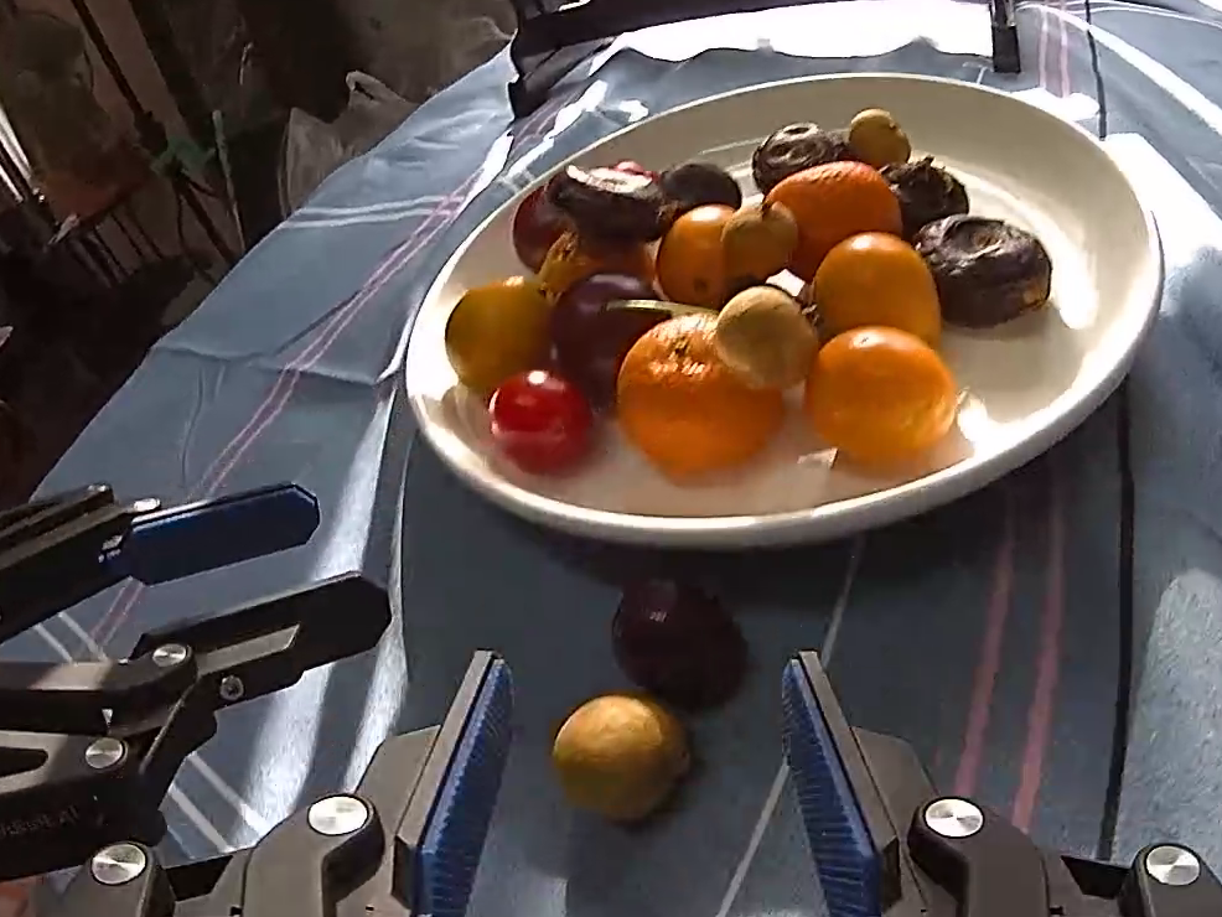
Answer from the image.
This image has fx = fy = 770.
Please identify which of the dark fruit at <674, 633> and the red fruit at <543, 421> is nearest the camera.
the dark fruit

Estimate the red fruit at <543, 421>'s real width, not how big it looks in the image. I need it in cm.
approx. 2.8 cm

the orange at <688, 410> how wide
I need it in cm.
approx. 4.3 cm

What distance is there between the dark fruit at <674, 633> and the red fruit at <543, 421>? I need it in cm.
approx. 7.7 cm

